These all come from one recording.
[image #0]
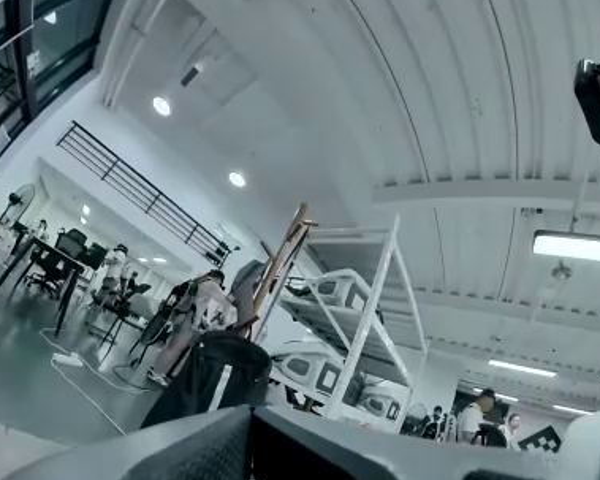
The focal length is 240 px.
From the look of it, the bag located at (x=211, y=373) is 0.61 m from the camera.
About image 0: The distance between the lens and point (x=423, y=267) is 3.02 m.
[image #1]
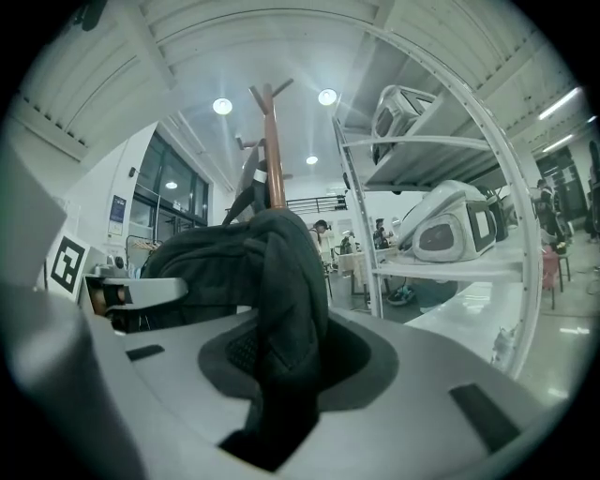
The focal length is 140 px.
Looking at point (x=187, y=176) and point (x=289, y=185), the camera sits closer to point (x=187, y=176).
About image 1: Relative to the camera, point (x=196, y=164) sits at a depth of 3.95 m.
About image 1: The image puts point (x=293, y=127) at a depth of 3.62 m.
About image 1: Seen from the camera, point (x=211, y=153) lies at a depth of 4.01 m.
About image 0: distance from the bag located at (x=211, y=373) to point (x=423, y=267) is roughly 3.04 m
